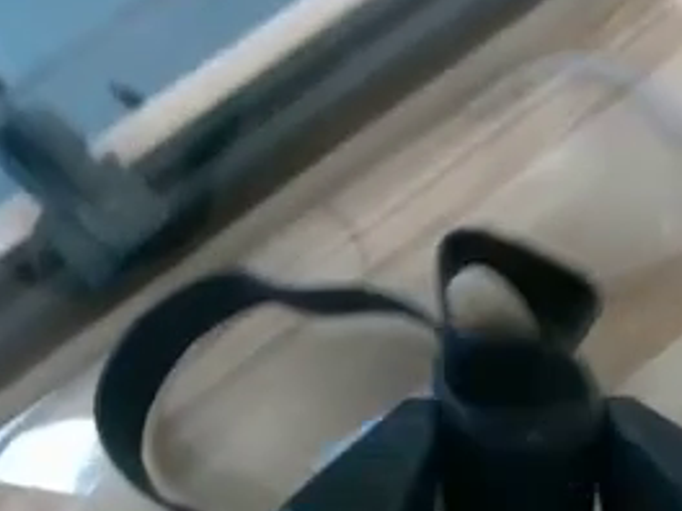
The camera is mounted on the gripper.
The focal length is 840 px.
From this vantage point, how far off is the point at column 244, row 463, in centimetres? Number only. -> 20.1
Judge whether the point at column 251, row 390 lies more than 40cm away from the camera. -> nope
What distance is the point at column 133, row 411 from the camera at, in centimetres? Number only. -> 20.2
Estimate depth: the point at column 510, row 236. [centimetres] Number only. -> 20.4
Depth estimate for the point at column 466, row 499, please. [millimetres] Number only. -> 93
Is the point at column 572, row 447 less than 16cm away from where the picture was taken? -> yep
